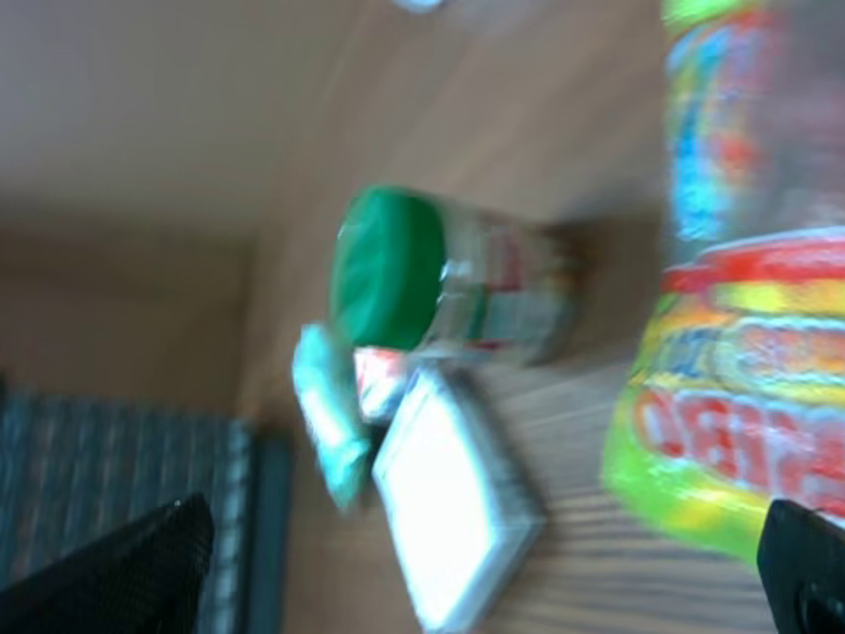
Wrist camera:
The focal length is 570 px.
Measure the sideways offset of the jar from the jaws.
1.4 cm to the left
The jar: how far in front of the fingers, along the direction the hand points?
about 12.0 cm
